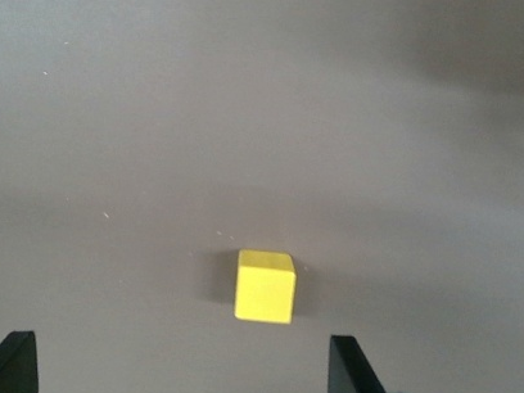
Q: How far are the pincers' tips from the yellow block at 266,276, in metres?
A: About 0.278 m from the yellow block at 266,276.
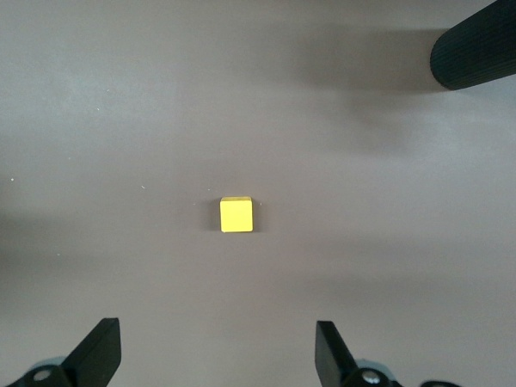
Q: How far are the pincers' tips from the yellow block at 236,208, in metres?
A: About 0.361 m from the yellow block at 236,208.
